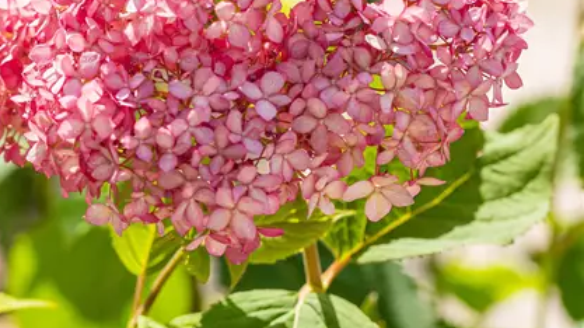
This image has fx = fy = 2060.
point-to-point distance the green leaf at pixel x=476, y=199–the surface at x=406, y=17: 8.9 centimeters.
line length the surface at x=488, y=45 to the surface at x=88, y=98: 9.7 centimeters.
depth of the green leaf at pixel x=476, y=199: 56.4 centimeters.
sensor-to-surface at x=88, y=98 distance: 48.8 centimeters.
